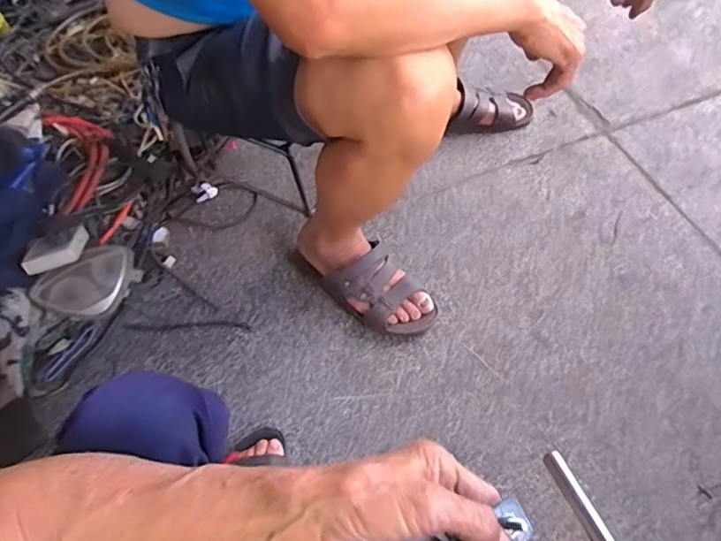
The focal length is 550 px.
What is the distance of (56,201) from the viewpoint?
3.307 feet

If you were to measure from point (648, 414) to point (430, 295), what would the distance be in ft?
1.20

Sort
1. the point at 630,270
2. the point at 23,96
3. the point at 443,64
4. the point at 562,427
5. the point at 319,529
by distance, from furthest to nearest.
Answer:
the point at 23,96 → the point at 630,270 → the point at 562,427 → the point at 443,64 → the point at 319,529

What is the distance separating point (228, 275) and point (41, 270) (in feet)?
0.99

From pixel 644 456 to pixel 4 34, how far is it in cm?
173.7

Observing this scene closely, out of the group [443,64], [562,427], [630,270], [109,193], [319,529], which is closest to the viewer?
[319,529]

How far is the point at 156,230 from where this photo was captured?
106.9cm

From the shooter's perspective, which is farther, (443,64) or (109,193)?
(109,193)

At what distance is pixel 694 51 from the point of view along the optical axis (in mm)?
1218

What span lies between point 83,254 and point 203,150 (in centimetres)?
33.7

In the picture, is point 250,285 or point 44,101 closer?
point 250,285

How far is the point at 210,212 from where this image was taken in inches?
43.69

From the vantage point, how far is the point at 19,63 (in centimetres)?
136.1

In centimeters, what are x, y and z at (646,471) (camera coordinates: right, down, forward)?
(39.9, 28.1, 77.0)

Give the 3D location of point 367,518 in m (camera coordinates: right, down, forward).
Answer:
(0.003, 0.130, 0.288)

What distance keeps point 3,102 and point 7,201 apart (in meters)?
0.29

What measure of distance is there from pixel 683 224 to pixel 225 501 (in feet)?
3.14

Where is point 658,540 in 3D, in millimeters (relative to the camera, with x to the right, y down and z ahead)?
(391, 354, 722)

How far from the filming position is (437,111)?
0.57 meters

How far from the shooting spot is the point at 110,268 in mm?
956

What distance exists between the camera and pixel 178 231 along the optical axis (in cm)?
108.0

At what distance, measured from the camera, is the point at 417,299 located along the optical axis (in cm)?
90.0
